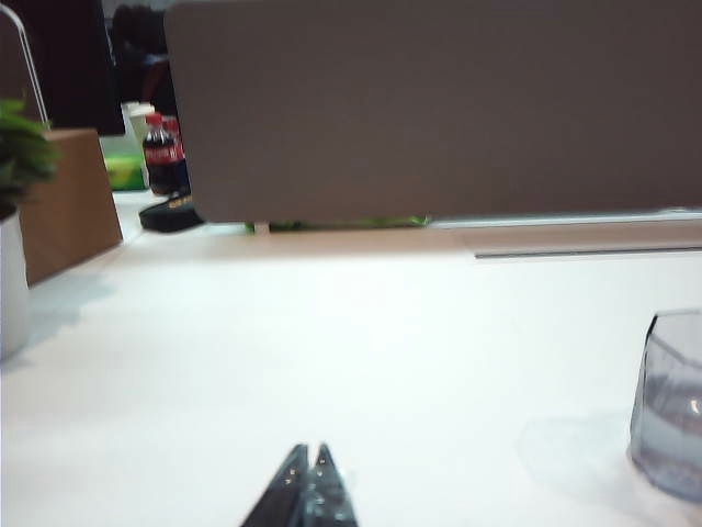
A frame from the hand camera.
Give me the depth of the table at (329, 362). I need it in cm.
Around 48.2 cm.
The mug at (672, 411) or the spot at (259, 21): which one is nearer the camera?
The mug at (672, 411).
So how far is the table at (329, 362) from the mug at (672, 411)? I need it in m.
Around 0.282 m.
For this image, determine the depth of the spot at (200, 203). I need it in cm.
Around 82.6 cm.
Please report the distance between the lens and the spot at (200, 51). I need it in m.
Around 0.723 m.
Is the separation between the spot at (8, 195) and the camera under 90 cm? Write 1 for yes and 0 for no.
1
